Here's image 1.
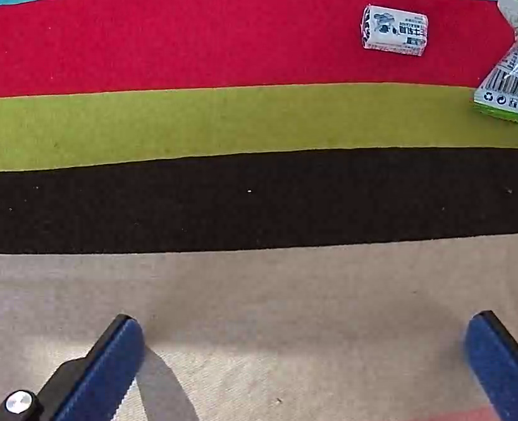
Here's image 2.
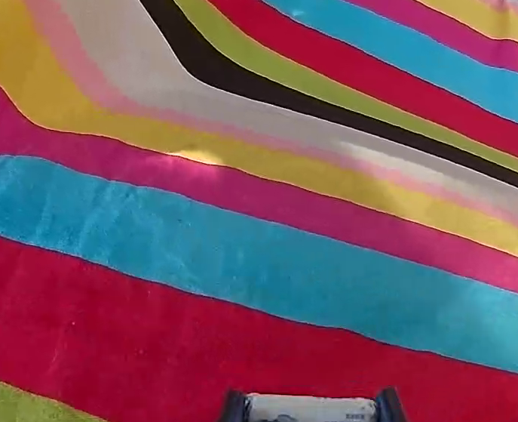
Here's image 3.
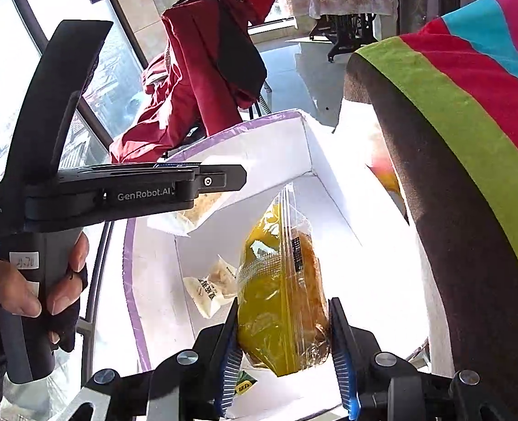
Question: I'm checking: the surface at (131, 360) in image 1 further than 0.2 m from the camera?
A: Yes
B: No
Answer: B: No

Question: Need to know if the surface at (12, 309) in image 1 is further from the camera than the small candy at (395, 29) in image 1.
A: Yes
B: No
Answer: B: No

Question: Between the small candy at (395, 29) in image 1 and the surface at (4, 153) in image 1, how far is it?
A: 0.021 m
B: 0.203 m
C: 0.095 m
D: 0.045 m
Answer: B: 0.203 m

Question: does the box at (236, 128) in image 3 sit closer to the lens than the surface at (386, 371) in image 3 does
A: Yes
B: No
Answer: B: No

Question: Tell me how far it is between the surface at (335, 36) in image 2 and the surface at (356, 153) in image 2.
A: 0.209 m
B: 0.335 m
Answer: A: 0.209 m

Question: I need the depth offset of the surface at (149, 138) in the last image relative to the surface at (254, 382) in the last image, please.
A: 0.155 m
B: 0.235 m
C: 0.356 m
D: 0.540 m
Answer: D: 0.540 m

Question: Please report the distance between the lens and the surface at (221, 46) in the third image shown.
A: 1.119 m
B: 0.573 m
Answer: B: 0.573 m

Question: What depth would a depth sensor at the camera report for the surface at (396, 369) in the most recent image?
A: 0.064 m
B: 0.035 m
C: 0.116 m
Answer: A: 0.064 m

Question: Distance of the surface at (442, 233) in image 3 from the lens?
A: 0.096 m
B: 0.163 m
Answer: A: 0.096 m

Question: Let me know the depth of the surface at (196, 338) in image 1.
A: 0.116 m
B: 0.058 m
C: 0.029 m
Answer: A: 0.116 m

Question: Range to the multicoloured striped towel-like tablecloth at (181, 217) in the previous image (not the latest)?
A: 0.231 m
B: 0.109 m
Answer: A: 0.231 m

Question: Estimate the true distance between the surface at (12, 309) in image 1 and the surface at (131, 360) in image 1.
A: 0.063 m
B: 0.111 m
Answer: A: 0.063 m

